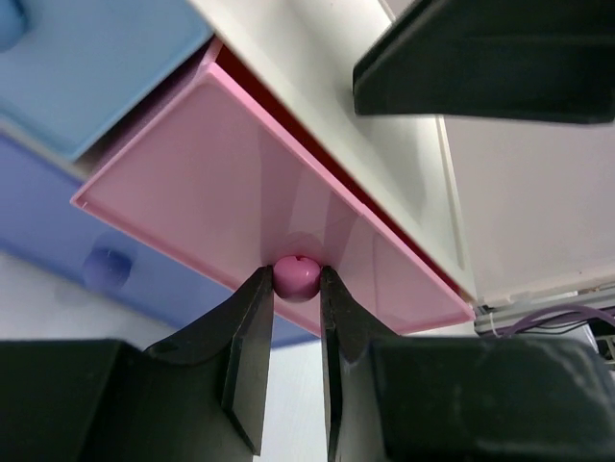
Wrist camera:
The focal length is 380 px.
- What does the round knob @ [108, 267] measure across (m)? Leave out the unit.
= 0.019
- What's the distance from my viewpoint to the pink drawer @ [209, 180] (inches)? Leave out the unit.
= 4.2
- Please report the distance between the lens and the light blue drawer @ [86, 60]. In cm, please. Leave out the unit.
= 9.3
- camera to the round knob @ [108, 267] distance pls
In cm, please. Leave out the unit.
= 16.4
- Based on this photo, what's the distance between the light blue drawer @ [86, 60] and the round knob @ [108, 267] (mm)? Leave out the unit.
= 98
